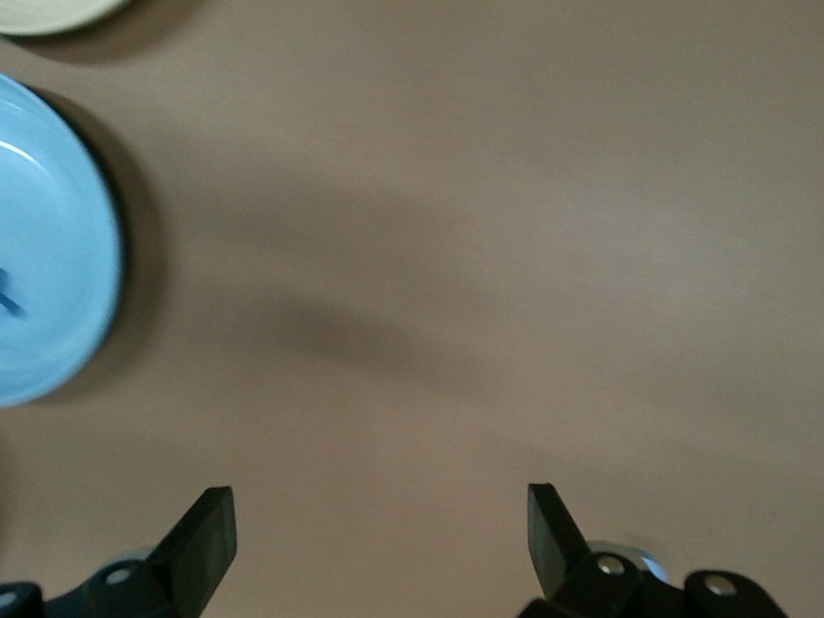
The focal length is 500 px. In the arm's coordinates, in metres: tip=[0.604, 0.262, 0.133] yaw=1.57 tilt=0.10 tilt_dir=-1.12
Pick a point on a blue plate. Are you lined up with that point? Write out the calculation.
Blue plate: at (50, 258)
Going straight down, the gripper lands at: (415, 374)
Gap right in the image ≈ -0.217 m
Gap up in the image ≈ 0.072 m
Image right, in the arm's axes = (cos(yaw), sin(yaw)) = (cos(1.57), sin(1.57)) = (0.001, 1.000)
Image up, in the arm's axes = (-sin(yaw), cos(yaw)) = (-1.000, 0.001)
Move = gap right × image right + gap up × image up = -0.217 × (0.001, 1.000) + 0.072 × (-1.000, 0.001) = (-0.072, -0.217) m
Goal = tip + move = (0.604, 0.262) + (-0.072, -0.217) = (0.532, 0.045) m
Length of the move = √((-0.072)² + (-0.217)²) = 0.229 m
Lined up (within 0.02 m)? 0.229 ≥ 0.02, so no
